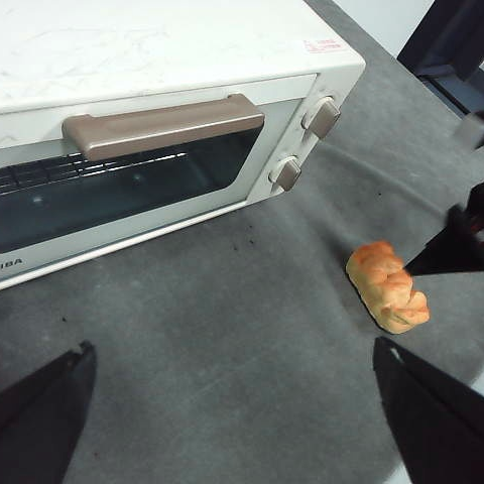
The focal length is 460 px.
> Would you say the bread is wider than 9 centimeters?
no
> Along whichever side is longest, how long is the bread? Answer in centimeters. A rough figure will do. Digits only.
11
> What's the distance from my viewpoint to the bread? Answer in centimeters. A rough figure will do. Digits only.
49
